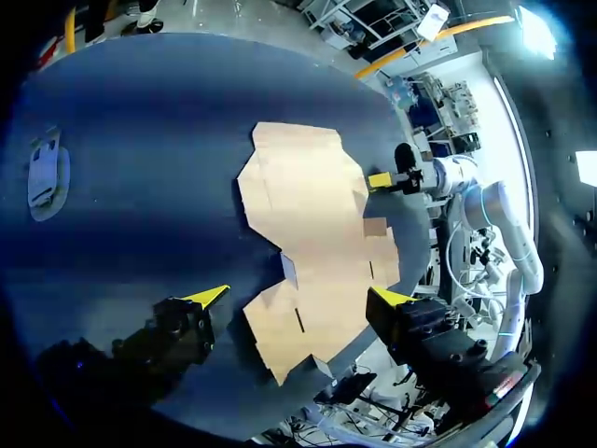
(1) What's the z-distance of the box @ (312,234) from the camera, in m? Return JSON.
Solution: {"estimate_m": 0.285}
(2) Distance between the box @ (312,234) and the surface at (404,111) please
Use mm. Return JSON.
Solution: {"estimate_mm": 4301}
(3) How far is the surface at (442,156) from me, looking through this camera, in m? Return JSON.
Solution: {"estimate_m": 3.222}
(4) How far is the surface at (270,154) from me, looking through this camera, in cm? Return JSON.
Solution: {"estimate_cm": 25.6}
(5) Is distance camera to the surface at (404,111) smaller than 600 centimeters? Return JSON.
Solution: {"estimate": true}
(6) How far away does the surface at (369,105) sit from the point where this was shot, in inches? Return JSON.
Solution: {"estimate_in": 19.2}
